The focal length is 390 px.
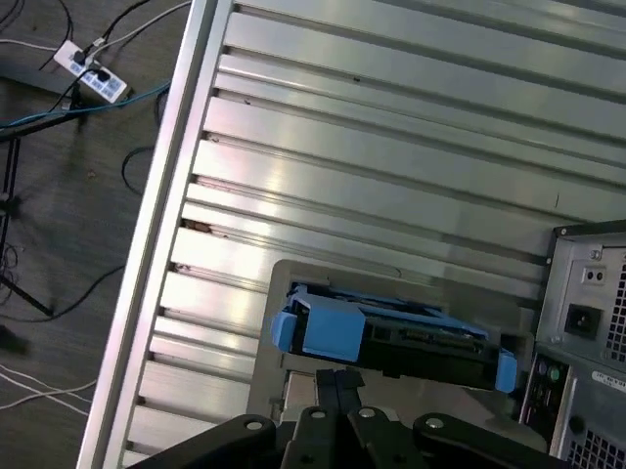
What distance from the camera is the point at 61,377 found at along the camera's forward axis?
1.166m

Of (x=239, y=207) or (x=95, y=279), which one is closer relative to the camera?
(x=239, y=207)

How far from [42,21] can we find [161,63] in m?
0.385

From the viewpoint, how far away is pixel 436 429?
0.101 metres

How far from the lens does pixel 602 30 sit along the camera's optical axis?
13.75 inches

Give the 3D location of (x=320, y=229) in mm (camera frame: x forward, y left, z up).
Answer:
(343, -9, 9)

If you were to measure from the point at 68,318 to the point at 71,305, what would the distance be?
0.040m

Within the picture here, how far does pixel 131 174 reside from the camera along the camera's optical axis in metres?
1.180

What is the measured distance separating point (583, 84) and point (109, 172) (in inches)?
47.22

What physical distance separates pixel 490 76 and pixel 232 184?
0.825 feet

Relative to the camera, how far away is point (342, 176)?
344 millimetres

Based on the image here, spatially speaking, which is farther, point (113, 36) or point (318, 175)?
point (113, 36)

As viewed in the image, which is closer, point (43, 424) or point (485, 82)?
point (485, 82)

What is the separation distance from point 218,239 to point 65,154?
3.613 ft

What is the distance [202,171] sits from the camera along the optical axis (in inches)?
13.52

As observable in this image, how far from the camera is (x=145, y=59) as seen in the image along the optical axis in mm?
1196

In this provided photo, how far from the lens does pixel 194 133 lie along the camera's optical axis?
343mm

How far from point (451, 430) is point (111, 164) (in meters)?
1.287

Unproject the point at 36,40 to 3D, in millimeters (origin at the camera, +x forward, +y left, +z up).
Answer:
(1182, 844, 612)

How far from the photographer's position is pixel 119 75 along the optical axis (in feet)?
3.905

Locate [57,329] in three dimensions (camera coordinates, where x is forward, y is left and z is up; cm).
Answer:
(116.6, 77.0, -27.6)
